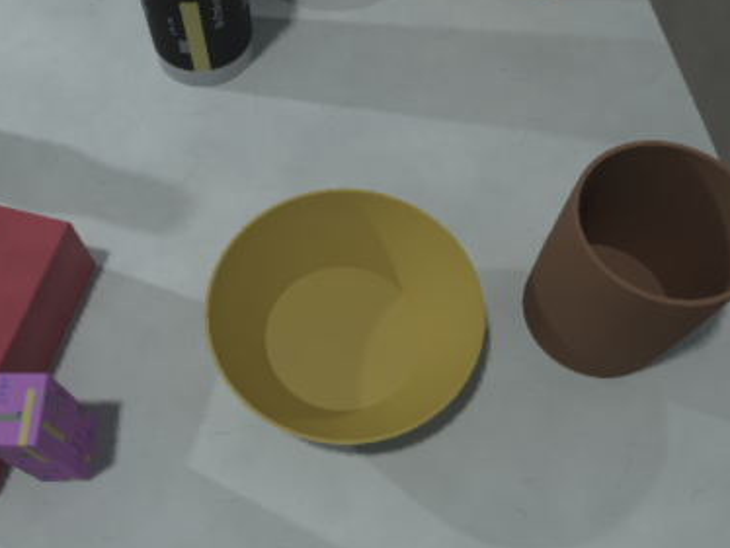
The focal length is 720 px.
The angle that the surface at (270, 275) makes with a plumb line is 35 degrees.
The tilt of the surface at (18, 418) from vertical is 90 degrees.
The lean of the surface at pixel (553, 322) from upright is 2 degrees.
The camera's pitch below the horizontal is 63 degrees.
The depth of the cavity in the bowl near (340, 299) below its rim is 1.6 inches.
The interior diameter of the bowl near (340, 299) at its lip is 5.5 inches.
